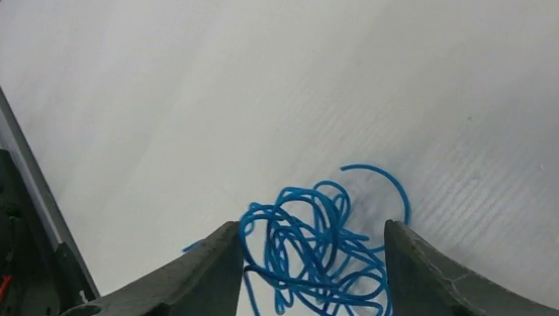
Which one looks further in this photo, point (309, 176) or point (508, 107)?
point (309, 176)

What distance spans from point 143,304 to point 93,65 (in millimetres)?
329

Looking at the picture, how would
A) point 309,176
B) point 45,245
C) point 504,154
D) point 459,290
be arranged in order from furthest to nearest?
point 45,245 → point 309,176 → point 504,154 → point 459,290

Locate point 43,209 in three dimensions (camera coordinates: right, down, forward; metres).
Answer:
(-0.186, 0.041, 0.360)

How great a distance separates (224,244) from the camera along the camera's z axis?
0.120m

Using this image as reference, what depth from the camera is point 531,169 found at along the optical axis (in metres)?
0.158

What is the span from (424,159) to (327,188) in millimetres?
49

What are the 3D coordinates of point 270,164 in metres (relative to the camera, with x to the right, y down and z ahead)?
(-0.004, 0.003, 0.235)

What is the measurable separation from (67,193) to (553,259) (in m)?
0.330

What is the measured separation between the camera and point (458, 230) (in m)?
0.169

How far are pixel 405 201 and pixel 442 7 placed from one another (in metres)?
0.090

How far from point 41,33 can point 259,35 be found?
0.909 feet

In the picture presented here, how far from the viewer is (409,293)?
10.7 cm

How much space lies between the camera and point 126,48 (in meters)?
0.344

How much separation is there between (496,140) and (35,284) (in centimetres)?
32.6

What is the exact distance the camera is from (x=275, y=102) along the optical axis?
243 millimetres

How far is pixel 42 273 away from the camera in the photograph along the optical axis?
32.7 cm

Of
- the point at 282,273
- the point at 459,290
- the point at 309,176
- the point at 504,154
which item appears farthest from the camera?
the point at 309,176

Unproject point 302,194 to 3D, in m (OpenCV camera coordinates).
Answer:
(0.012, 0.018, 0.212)

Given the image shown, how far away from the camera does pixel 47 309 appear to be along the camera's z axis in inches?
12.35

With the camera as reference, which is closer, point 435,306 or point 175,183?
point 435,306

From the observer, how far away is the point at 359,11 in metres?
0.223

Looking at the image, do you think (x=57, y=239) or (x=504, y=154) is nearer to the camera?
(x=504, y=154)
